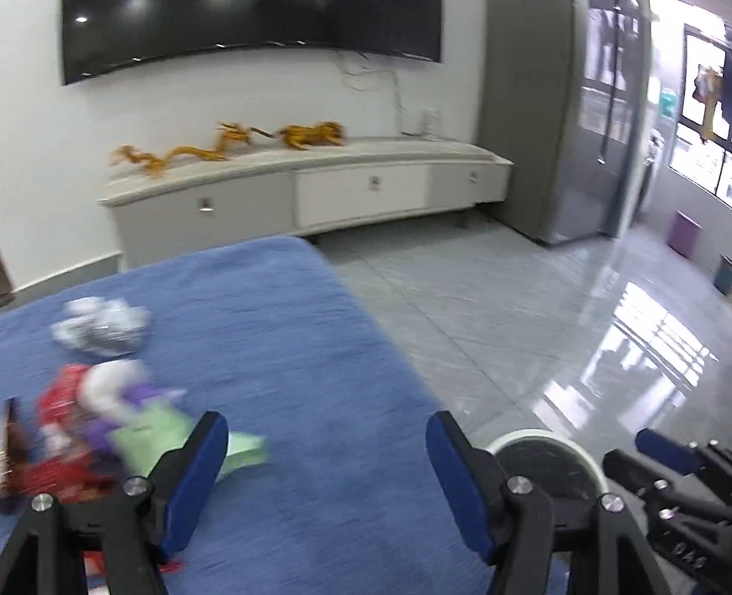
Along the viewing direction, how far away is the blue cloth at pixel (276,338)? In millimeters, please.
around 293mm
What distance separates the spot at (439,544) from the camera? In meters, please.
around 0.164m
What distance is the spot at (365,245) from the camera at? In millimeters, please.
around 1467mm
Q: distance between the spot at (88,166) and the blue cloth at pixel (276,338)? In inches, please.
around 48.0in
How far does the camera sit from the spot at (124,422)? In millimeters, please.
around 167mm
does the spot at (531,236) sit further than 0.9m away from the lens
yep
